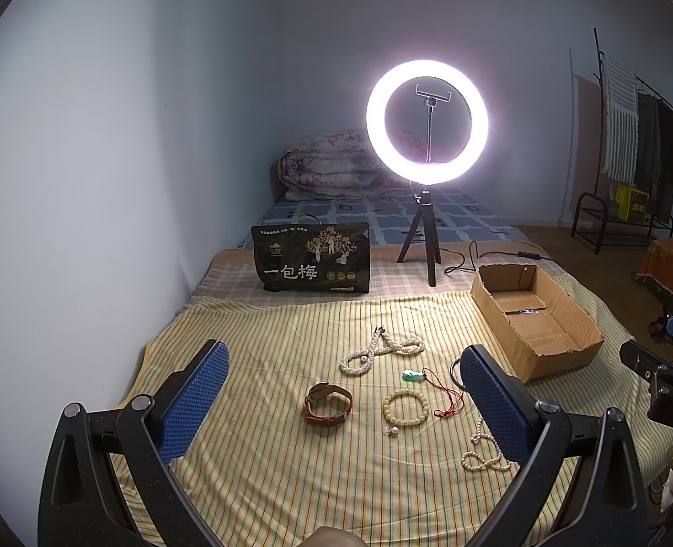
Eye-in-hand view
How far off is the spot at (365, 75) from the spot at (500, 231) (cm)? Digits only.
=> 124.5
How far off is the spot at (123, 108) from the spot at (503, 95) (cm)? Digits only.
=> 208.6
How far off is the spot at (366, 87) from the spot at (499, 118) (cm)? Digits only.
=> 94.6
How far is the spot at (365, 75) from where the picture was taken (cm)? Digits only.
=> 140.4
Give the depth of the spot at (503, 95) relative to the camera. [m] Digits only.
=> 1.397
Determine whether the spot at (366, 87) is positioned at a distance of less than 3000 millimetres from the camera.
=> yep
